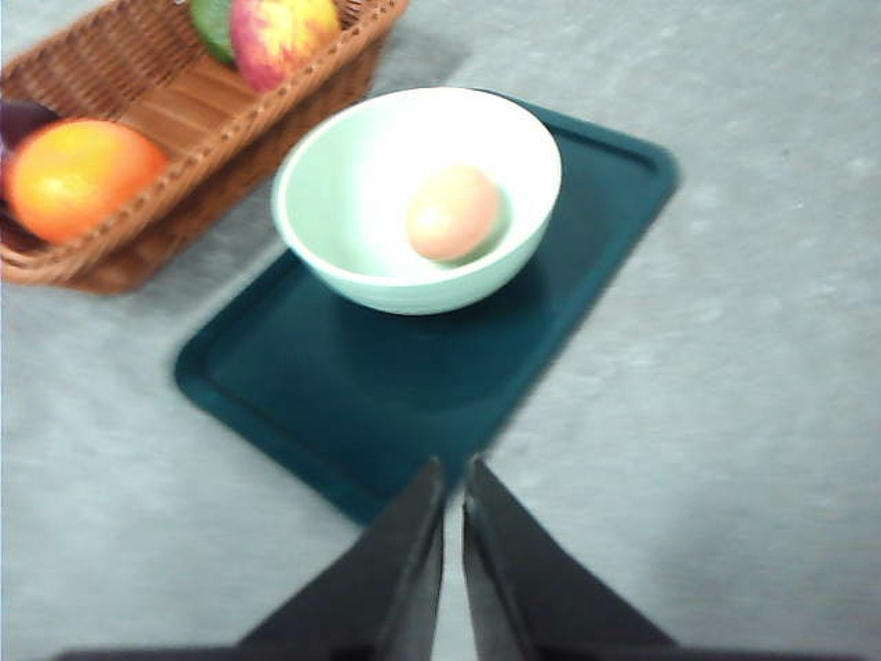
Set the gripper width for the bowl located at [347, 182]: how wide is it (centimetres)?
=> Approx. 13.1cm
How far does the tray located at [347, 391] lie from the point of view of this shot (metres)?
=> Approx. 0.300m
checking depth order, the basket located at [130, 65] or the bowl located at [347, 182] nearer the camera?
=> The bowl
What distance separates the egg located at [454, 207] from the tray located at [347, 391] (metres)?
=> Approx. 0.104m
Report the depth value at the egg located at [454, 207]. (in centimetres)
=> Approx. 30.6cm
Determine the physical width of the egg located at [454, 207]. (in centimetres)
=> Approx. 4.5cm
